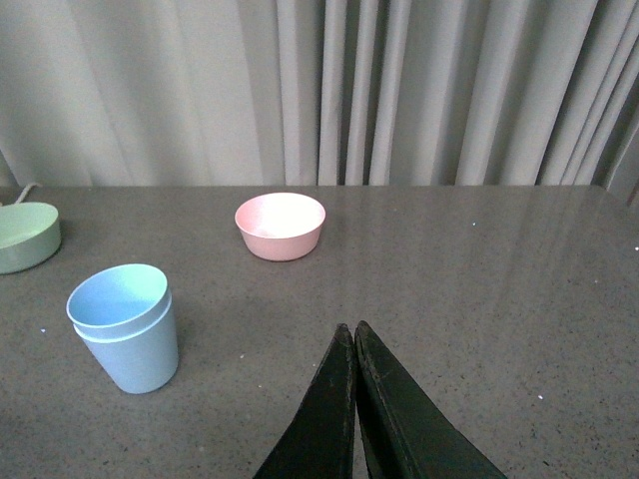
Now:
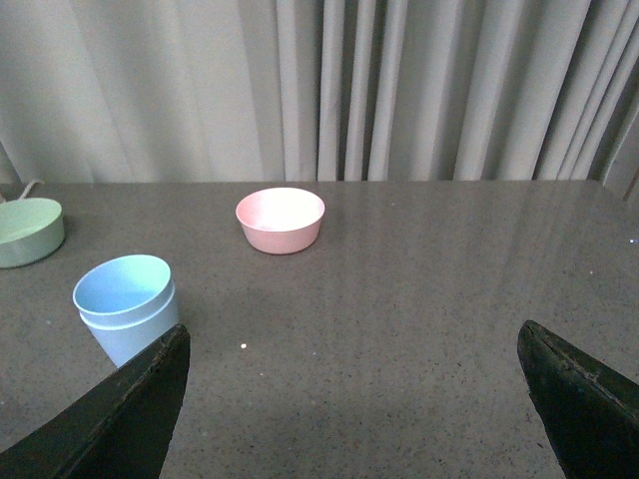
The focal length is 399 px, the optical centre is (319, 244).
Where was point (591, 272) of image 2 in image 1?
[596, 281]
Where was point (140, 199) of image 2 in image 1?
[138, 203]
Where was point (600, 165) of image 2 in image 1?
[604, 170]
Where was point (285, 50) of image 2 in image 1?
[285, 53]
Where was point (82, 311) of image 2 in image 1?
[76, 324]
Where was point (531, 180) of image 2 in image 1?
[534, 185]
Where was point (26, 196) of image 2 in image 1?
[23, 199]
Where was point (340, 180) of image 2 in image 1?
[341, 184]
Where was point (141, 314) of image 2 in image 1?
[136, 326]
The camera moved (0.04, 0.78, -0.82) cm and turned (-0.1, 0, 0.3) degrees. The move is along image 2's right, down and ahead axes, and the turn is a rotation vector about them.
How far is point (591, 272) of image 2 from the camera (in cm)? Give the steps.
In image 1: (596, 281)
Lens distortion: small
With the camera's turn undone = (596, 281) rotated by (0.1, 0, -0.3) degrees = (596, 279)
Disparity in y = 279 - 272 = 7 px, too small to triangulate
Depth: about 49.3 cm
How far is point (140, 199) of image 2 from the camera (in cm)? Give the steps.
In image 1: (138, 203)
Lens distortion: small
With the camera's turn undone = (138, 203) rotated by (0.1, 0, -0.3) degrees = (138, 203)
Disparity in y = 203 - 199 = 4 px, too small to triangulate
Depth: about 67.0 cm
